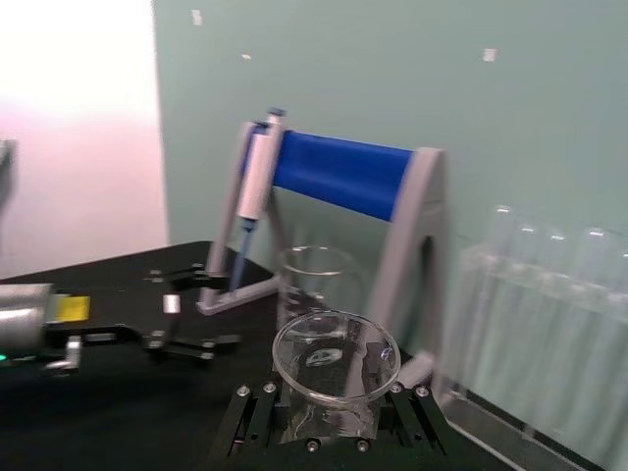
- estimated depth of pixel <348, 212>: 54.9 cm.
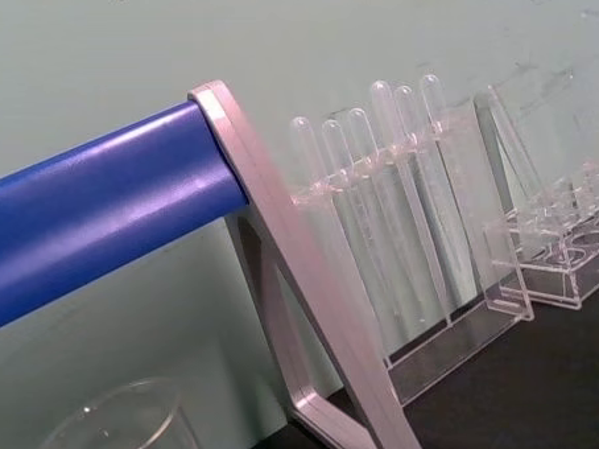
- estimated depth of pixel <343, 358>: 32.0 cm.
